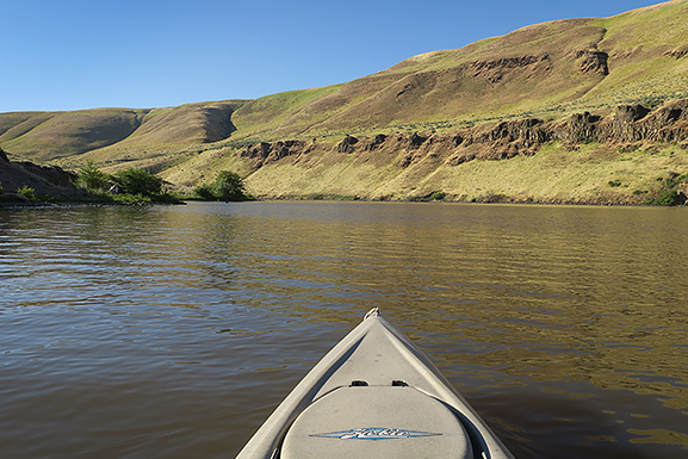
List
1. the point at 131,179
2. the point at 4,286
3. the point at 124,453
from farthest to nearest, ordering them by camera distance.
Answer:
1. the point at 131,179
2. the point at 4,286
3. the point at 124,453

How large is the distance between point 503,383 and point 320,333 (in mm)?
3202

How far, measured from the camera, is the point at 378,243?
2116cm

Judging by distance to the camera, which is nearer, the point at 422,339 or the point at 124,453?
the point at 124,453

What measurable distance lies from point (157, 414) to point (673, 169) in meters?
81.6

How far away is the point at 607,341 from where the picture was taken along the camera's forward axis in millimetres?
7093

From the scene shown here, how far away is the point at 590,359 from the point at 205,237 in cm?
1997

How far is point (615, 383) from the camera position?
18.0ft

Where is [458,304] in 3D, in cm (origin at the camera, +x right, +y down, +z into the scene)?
(255, 167, 948)

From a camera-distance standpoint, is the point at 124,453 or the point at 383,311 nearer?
the point at 124,453

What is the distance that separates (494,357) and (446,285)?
5.18m

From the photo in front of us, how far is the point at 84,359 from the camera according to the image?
619 cm

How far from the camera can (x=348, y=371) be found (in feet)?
14.7

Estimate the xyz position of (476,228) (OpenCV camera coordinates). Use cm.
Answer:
(918, -8, 2952)

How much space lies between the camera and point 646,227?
2946 centimetres

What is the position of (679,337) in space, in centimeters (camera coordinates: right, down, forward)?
(570, 185, 721)

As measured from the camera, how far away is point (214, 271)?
44.3ft

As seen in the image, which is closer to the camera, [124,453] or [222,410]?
[124,453]

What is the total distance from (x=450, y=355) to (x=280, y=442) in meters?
3.84

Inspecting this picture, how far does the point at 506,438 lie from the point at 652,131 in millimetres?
90624

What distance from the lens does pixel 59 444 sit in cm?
409

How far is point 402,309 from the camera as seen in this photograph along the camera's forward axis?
30.1ft

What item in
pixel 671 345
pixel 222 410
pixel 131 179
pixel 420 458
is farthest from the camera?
pixel 131 179
